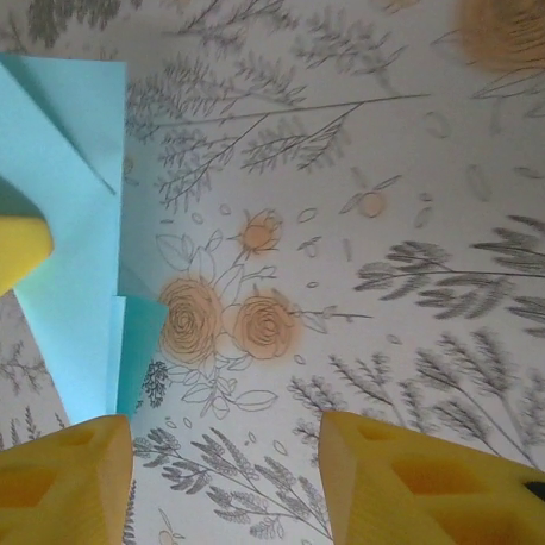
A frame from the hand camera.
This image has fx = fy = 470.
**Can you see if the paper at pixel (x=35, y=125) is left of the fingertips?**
Yes

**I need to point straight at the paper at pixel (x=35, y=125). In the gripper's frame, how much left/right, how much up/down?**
Shift 0.072 m to the left and 0.043 m up.

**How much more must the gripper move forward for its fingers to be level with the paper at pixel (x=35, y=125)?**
It's 0.116 m.

